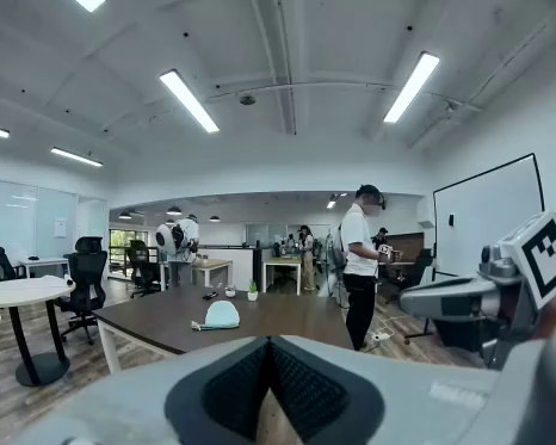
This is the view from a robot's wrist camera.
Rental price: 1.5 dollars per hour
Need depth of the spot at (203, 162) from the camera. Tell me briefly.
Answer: Depth: 11.9ft.
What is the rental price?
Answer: The rental price is 1.5 dollars per hour.
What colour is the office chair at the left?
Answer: The office chair is black.
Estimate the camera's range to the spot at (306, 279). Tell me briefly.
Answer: I'd estimate 12.4ft.
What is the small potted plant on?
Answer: The dark brown table
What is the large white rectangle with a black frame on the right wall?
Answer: A whiteboard
